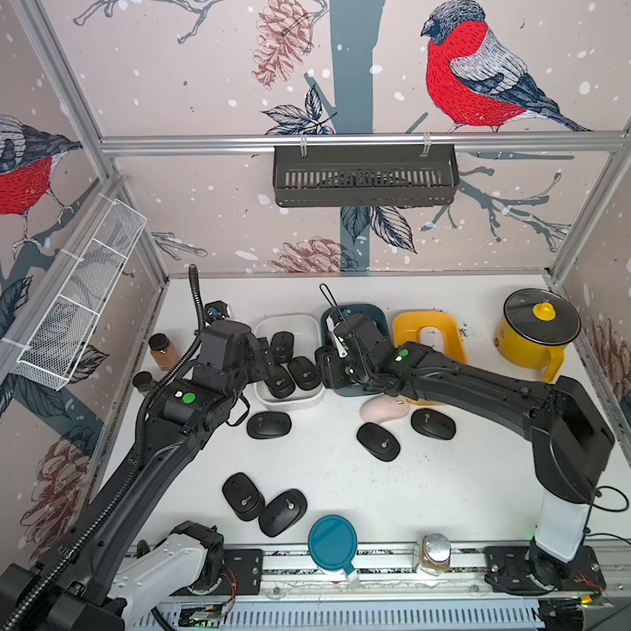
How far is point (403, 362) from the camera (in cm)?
63.1
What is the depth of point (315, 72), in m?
0.863
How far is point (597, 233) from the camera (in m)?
1.109
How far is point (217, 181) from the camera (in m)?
1.039
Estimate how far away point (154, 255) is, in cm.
121.6
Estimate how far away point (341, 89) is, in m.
0.895
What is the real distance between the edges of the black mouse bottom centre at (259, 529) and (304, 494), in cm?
10.4
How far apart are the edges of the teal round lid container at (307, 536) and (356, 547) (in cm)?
8.7
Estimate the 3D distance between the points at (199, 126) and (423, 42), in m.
0.511
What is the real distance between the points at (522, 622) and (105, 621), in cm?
65.7
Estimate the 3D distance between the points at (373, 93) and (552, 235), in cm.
65.9
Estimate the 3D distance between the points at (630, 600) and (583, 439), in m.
0.427
